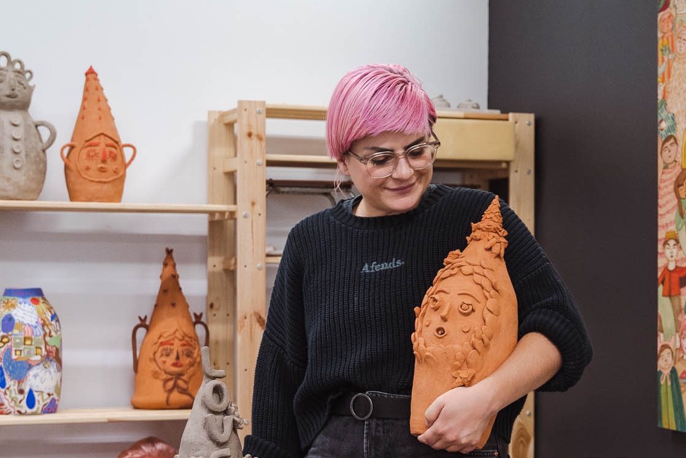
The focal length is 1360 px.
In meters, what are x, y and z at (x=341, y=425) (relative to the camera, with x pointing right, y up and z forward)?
(0.00, -0.29, 2.00)

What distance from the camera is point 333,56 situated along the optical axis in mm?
3944

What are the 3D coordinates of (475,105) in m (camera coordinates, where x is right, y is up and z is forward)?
(0.38, 0.35, 3.89)

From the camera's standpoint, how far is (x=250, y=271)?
349 centimetres

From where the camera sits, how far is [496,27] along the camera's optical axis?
407cm

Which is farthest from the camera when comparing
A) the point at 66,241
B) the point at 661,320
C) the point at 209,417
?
the point at 66,241

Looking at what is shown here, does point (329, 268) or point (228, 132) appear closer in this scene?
point (329, 268)

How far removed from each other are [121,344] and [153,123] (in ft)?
1.99

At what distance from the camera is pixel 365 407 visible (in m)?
1.97

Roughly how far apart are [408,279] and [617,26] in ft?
5.24

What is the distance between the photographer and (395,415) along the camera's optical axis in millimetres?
1962

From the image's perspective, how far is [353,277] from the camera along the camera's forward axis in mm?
2045

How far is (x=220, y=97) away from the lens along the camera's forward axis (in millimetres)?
3848

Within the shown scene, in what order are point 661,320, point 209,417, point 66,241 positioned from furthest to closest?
point 66,241, point 661,320, point 209,417

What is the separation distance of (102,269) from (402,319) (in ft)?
6.09

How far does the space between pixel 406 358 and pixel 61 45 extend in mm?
2025

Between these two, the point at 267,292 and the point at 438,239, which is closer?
the point at 438,239

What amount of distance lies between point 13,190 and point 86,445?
74 centimetres

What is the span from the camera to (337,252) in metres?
2.08

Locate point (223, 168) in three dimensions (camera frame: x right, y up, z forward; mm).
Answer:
(-318, 162, 3705)

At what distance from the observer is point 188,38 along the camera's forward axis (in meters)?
3.82

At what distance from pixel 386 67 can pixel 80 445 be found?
204cm
